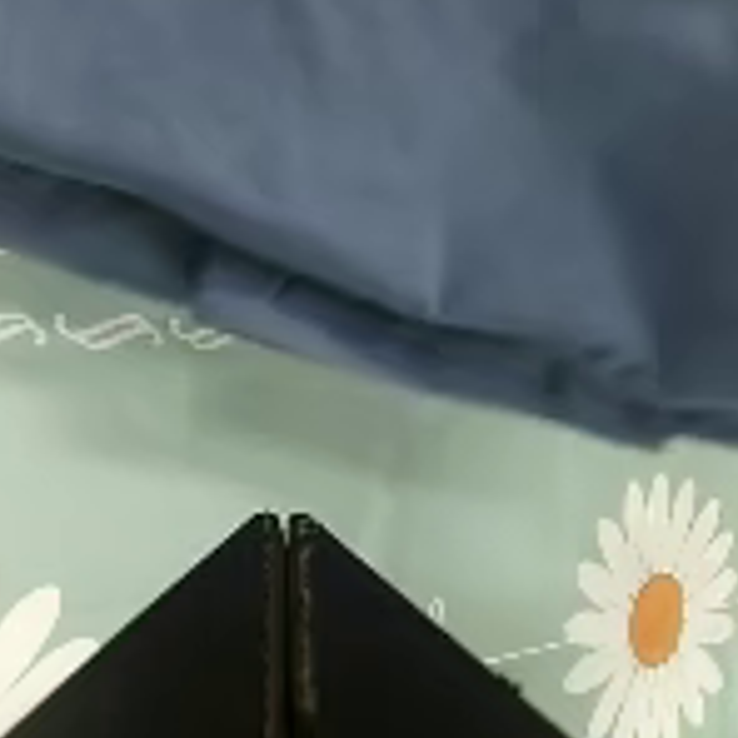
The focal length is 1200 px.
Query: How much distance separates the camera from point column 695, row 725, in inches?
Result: 19.6 in from the camera.
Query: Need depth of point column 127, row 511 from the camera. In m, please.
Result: It's about 0.316 m away.
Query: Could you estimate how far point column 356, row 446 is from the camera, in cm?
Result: Roughly 36.8 cm.
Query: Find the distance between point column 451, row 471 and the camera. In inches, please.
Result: 15.6 in from the camera.
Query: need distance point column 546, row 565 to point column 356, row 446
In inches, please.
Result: Close to 4.0 in.
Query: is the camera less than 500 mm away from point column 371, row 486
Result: Yes.
